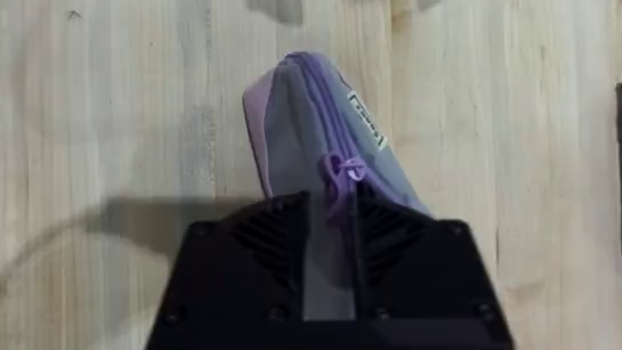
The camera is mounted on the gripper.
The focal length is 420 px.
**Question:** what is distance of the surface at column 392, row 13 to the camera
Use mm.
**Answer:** The range from the camera to the surface at column 392, row 13 is 324 mm.

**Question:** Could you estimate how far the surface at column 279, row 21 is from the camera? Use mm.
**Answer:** The distance from the camera to the surface at column 279, row 21 is 302 mm.

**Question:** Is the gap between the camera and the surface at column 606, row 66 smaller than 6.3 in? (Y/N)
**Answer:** N.

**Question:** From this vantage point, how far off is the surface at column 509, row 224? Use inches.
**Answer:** The surface at column 509, row 224 lies at roughly 13.8 in from the camera.

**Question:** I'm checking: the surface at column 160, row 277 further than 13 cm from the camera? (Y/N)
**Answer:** Y.

